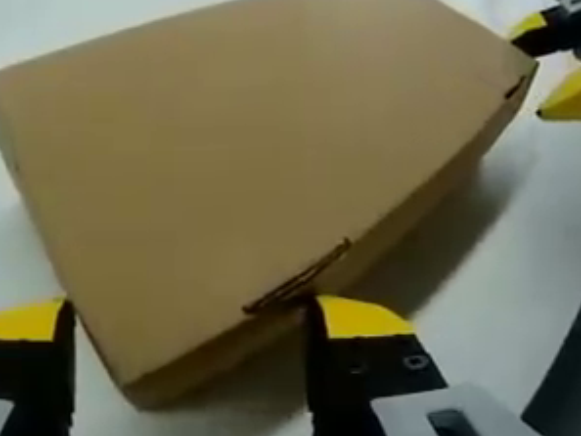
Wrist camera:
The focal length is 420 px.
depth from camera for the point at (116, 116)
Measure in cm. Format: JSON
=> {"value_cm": 13.9}
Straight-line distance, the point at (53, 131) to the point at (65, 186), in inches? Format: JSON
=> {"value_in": 1.1}
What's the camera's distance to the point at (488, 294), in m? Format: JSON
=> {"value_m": 0.242}
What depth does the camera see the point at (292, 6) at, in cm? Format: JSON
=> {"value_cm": 21.1}
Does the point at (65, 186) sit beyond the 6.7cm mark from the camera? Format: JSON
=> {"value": true}
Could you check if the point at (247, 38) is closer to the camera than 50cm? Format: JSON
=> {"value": true}
